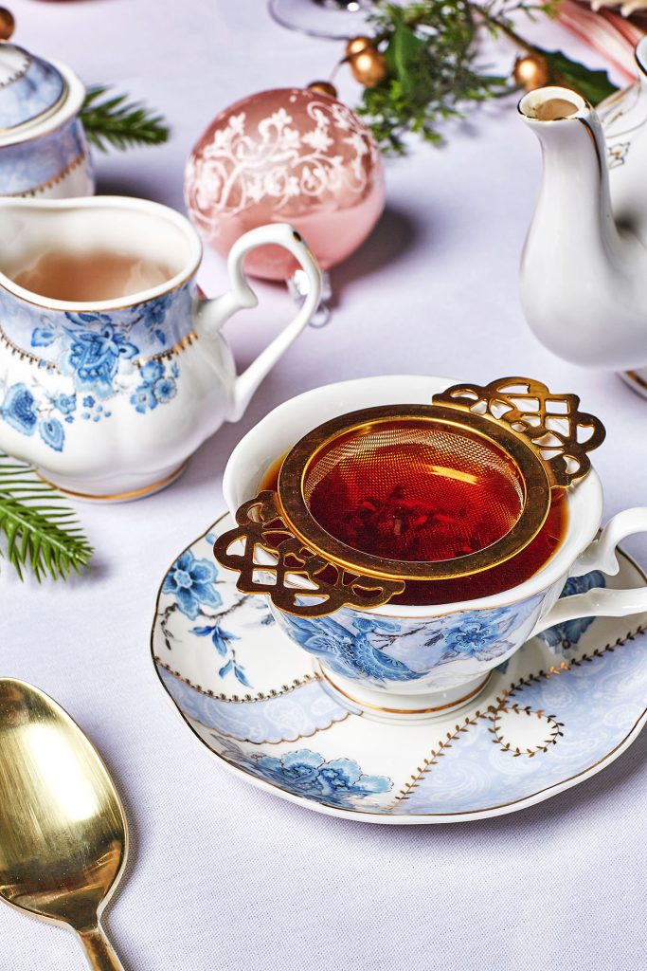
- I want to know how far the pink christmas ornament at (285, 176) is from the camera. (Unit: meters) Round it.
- From the viewpoint of this photo, the pink christmas ornament at (285, 176) is 0.59 m away.
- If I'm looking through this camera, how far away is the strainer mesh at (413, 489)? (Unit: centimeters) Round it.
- The estimated depth of the strainer mesh at (413, 489) from the camera is 44 cm.
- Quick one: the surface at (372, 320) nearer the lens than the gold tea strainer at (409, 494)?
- No
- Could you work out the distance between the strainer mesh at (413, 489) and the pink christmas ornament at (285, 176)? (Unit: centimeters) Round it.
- The pink christmas ornament at (285, 176) lies at a distance from the strainer mesh at (413, 489) of about 19 cm.
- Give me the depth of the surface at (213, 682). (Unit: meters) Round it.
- Relative to the camera, the surface at (213, 682) sits at a depth of 0.45 m.
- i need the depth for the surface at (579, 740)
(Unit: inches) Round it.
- The range from the camera to the surface at (579, 740) is 17 in.
